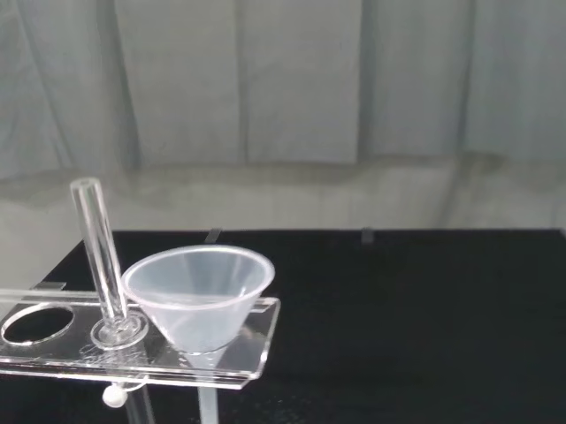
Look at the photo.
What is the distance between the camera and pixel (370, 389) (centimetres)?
53.9
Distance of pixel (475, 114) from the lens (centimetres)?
106.4
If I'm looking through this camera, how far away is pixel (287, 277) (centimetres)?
74.1
